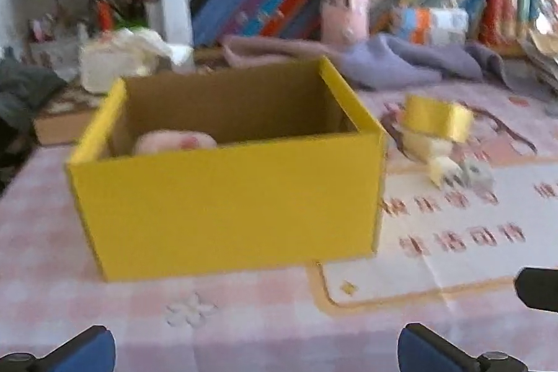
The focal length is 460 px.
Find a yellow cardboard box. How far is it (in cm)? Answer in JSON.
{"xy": [289, 185], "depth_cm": 34.4}
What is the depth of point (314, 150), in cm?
32.8
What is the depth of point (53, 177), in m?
0.554
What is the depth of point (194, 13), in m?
0.825
